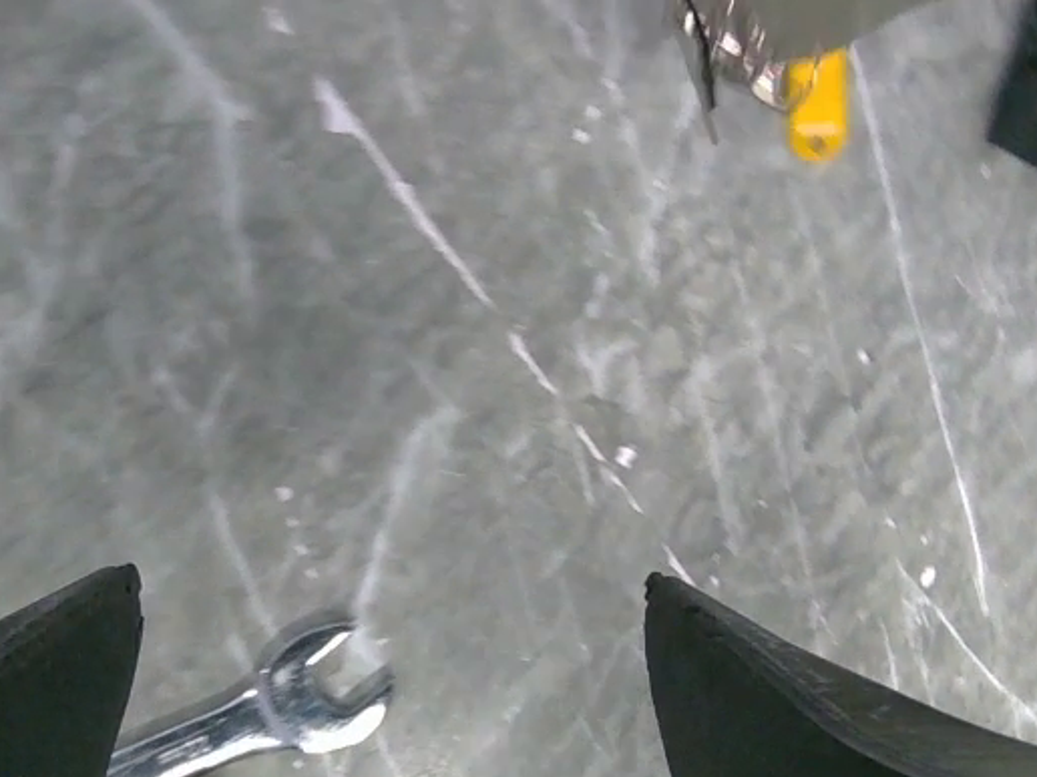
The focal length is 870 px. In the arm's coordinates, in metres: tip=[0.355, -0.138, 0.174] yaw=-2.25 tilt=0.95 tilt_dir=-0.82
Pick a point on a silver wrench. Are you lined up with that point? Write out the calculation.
Silver wrench: at (276, 711)
Where the gripper would land if lowered straight down: (324, 559)
Error right in the image ≈ -0.016 m
Error up in the image ≈ -0.052 m
Image right, in the arm's axes = (cos(yaw), sin(yaw)) = (cos(-2.25), sin(-2.25)) = (-0.628, -0.778)
Image up, in the arm's axes = (-sin(yaw), cos(yaw)) = (0.778, -0.628)
Move = error right · image right + error up · image up = -0.016 · (-0.628, -0.778) + (-0.052) · (0.778, -0.628) = (-0.030, 0.045) m
Goal = tip + move = (0.355, -0.138) + (-0.030, 0.045) = (0.325, -0.093) m
Length of the move = √((-0.030)² + 0.045²) = 0.054 m
Lined up (within 0.02 m)? 0.054 ≥ 0.02, so no
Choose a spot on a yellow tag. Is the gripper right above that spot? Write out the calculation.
Yellow tag: at (814, 75)
Where the gripper would land if lowered straight down: (324, 559)
Error right in the image ≈ 0.188 m
Error up in the image ≈ 0.190 m
Image right, in the arm's axes = (cos(yaw), sin(yaw)) = (cos(-2.25), sin(-2.25)) = (-0.628, -0.778)
Image up, in the arm's axes = (-sin(yaw), cos(yaw)) = (0.778, -0.628)
Move = error right · image right + error up · image up = 0.188 · (-0.628, -0.778) + 0.190 · (0.778, -0.628) = (0.030, -0.266) m
Goal = tip + move = (0.355, -0.138) + (0.030, -0.266) = (0.385, -0.404) m
Length of the move = √(0.030² + (-0.266)²) = 0.268 m
Lined up (within 0.02 m)? 0.268 ≥ 0.02, so no
